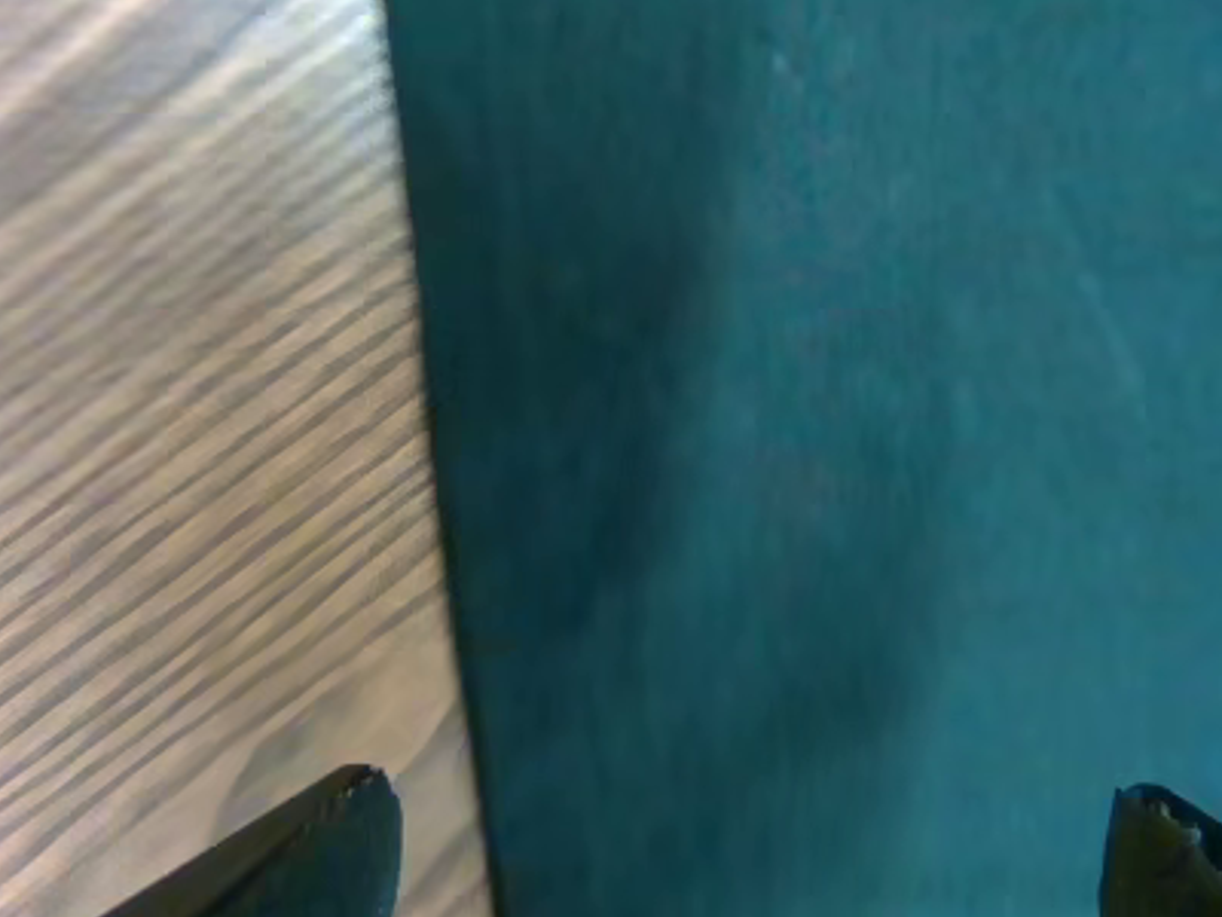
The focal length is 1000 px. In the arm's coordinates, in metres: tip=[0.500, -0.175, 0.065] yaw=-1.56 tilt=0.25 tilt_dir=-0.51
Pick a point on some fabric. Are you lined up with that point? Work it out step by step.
Fabric: at (1076, 304)
Where the gripper would land: (697, 566)
Offset right in the picture ≈ 0.063 m
Offset up in the picture ≈ 0.044 m
Picture right, in the arm's axes = (cos(yaw), sin(yaw)) = (cos(-1.56), sin(-1.56)) = (0.011, -1.000)
Picture up, in the arm's axes = (-sin(yaw), cos(yaw)) = (1.000, 0.011)
Move = offset right × picture right + offset up × picture up = 0.063 × (0.011, -1.000) + 0.044 × (1.000, 0.011) = (0.045, -0.063) m
Goal = tip + move = (0.500, -0.175) + (0.045, -0.063) = (0.545, -0.238) m
Distance to move = √(0.045² + (-0.063)²) = 0.077 m
Lined up (within 0.02 m)? 0.077 ≥ 0.02, so no
